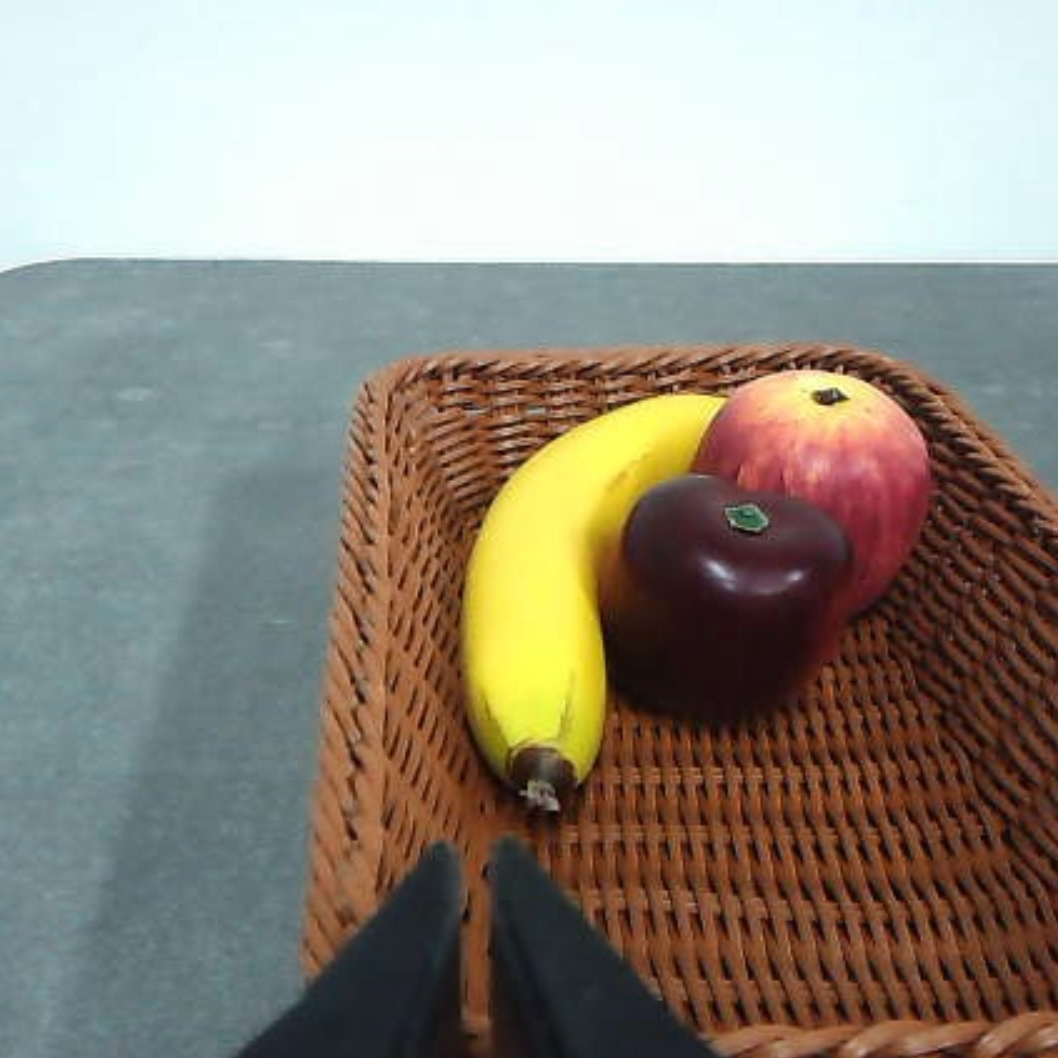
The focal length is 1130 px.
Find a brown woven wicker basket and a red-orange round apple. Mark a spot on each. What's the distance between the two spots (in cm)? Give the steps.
Brown woven wicker basket: pixel (949, 894), depth ≈ 25.9 cm
Red-orange round apple: pixel (816, 436), depth ≈ 31.6 cm
Offset in the image plane ≈ 11.3 cm
Depth offset = 31.6 - 25.9 = 5.7 cm
Distance = √(offset in the image plane² + depth offset²) = √(11.3² + 5.7²) = 12.7 cm
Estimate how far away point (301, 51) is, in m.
0.629
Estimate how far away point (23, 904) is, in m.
0.269
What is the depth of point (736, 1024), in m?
0.230
